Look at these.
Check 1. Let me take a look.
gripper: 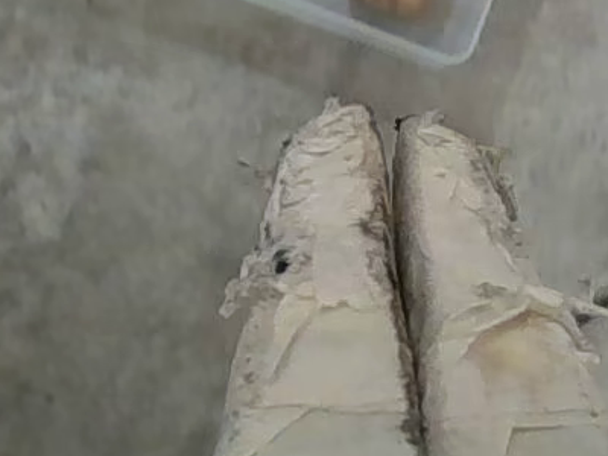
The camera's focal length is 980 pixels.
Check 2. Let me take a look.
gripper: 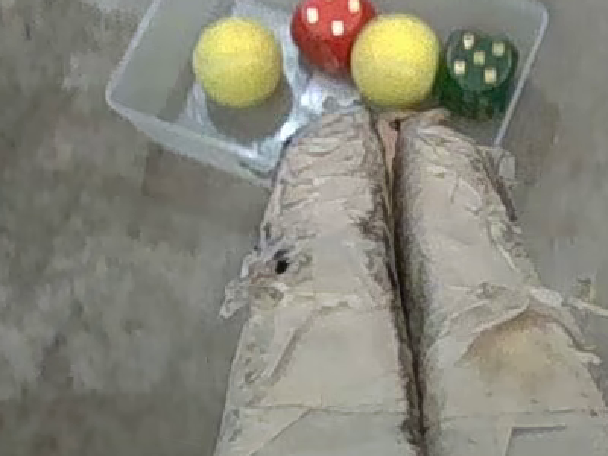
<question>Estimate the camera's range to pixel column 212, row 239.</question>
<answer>71.2 cm</answer>
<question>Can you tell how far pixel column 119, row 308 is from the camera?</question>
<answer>70.2 cm</answer>
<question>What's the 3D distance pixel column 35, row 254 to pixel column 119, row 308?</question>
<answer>7.8 cm</answer>
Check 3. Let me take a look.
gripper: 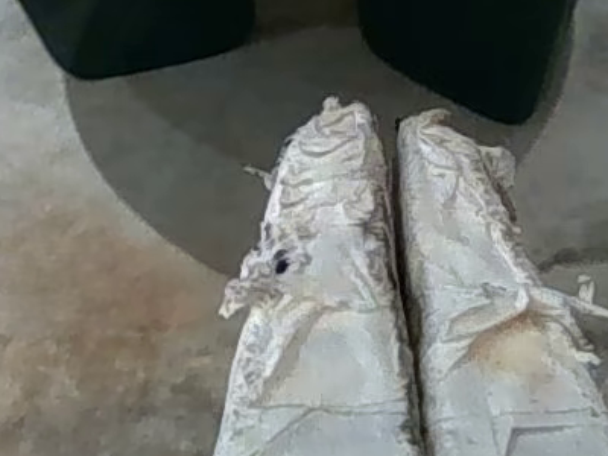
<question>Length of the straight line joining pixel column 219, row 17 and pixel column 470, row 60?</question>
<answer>30.9 cm</answer>
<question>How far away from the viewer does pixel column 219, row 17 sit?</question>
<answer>113.9 cm</answer>
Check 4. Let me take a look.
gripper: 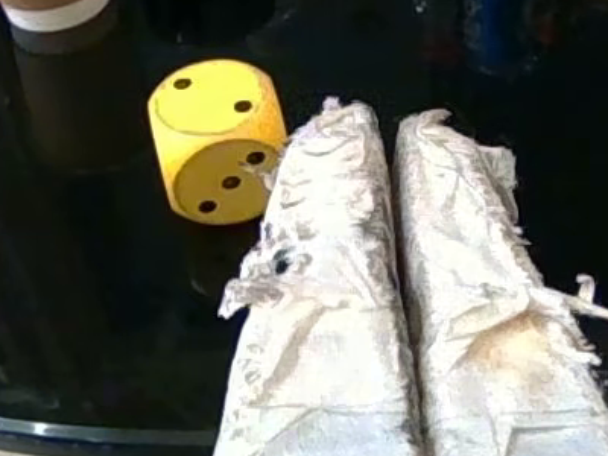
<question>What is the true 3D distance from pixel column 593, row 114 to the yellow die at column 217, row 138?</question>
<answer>17.4 cm</answer>
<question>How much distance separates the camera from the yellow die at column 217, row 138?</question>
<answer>36.8 cm</answer>
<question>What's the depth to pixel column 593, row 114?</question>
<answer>43.3 cm</answer>
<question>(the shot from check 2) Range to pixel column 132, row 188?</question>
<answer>73.1 cm</answer>
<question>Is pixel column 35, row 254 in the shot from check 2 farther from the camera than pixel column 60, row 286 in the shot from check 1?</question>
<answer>yes</answer>
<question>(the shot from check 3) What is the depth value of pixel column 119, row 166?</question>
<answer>106.3 cm</answer>
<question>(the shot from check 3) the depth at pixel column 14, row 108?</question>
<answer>114.7 cm</answer>
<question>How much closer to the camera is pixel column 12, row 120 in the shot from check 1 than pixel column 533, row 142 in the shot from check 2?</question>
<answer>9.7 cm</answer>
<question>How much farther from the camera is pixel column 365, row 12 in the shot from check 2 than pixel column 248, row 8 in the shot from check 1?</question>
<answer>9.9 cm</answer>
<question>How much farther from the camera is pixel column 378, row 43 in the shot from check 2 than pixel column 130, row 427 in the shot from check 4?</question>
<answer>34.3 cm</answer>
